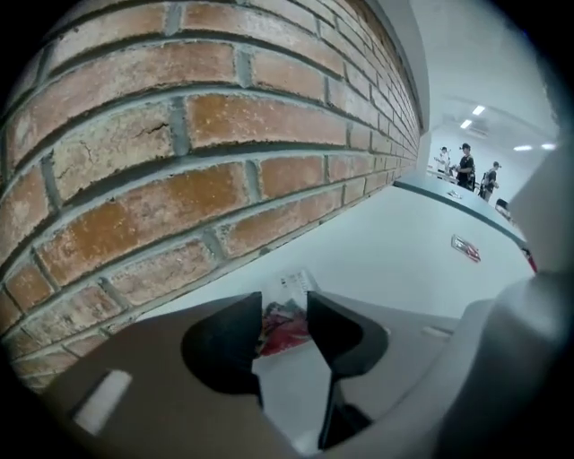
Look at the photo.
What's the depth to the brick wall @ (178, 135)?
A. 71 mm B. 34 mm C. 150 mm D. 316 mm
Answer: A.
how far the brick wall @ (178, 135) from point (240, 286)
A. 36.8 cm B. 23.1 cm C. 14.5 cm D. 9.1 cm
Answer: C.
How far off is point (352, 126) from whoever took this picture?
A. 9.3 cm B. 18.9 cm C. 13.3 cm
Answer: B.
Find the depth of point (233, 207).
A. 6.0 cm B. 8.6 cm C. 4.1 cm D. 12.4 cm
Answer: D.
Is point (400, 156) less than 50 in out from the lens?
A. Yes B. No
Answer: A.
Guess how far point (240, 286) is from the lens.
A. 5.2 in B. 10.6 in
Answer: A.
